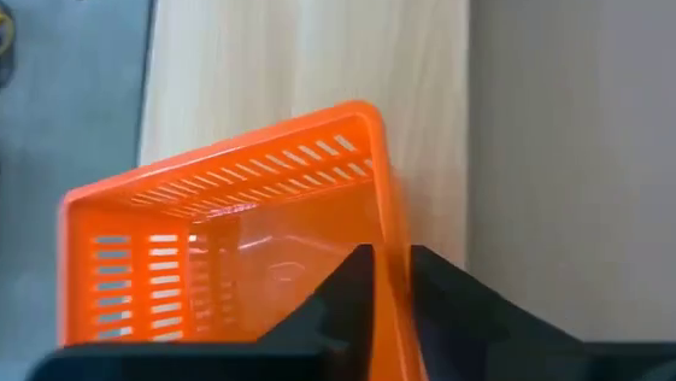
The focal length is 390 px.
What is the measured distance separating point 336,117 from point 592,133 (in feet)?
0.43

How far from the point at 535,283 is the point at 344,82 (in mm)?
132

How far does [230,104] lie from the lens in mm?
221

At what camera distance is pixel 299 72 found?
20.1cm

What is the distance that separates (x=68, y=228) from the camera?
0.508 ft

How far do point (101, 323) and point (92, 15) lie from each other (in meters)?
2.05

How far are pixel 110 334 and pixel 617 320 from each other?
0.698 feet

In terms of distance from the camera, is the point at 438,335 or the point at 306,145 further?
the point at 306,145

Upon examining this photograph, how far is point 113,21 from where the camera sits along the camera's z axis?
5.516 feet

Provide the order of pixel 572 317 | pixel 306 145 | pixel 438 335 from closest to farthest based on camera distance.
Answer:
pixel 438 335
pixel 306 145
pixel 572 317

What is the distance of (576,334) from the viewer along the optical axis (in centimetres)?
16.9

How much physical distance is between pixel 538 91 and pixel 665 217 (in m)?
0.08

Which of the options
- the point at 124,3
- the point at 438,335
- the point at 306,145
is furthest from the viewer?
the point at 124,3

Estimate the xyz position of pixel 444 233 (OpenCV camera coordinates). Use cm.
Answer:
(4.5, 1.8, 16.2)

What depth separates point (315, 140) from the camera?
12.6cm

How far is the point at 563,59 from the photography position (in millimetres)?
180

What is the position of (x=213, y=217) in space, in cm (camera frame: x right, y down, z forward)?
(-6.2, 1.3, 19.7)

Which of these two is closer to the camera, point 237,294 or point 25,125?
point 237,294

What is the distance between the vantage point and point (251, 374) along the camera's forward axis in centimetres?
3.6

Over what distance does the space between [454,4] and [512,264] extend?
122mm

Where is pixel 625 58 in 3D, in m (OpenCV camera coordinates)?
(0.130, -0.060, 0.169)

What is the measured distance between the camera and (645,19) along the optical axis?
0.547ft

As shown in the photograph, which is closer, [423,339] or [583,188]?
[423,339]
